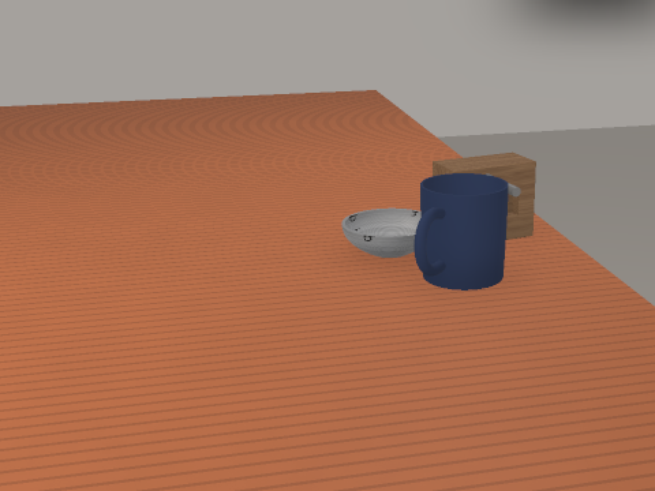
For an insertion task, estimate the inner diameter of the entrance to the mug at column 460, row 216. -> 7.2 cm
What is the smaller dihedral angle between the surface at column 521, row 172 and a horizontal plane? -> 90°
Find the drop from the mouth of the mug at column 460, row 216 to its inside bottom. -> 7.9 cm
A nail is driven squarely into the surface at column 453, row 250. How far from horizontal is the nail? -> 2°
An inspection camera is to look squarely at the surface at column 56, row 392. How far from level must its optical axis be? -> 90°
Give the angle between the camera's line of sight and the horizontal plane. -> 19°
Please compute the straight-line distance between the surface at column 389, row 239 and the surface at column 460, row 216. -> 9.1 cm
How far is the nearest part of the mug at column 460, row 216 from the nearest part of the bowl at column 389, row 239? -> 0.9 cm
